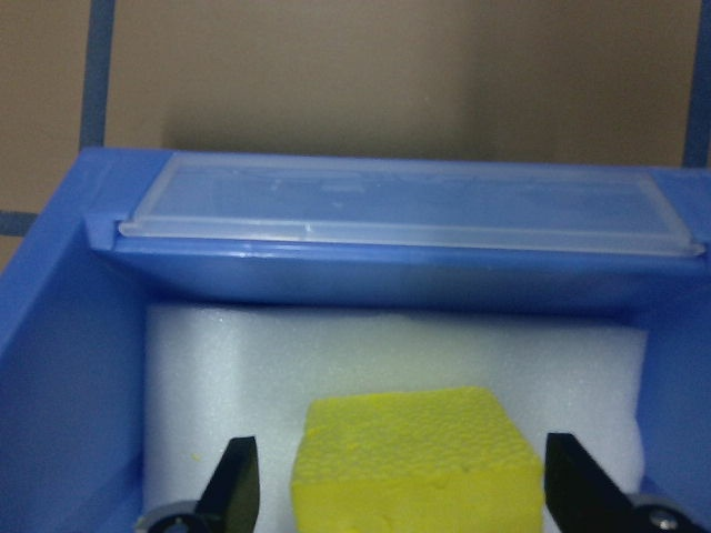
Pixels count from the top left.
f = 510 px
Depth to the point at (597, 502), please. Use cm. 11.1
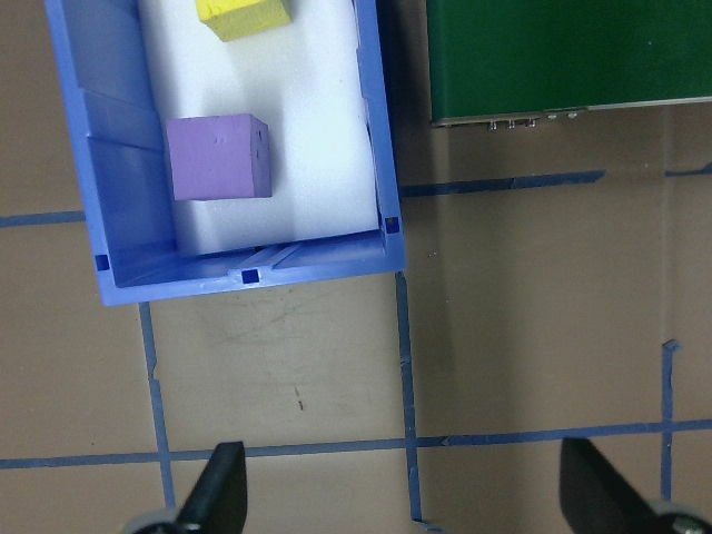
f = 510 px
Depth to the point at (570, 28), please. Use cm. 37.0
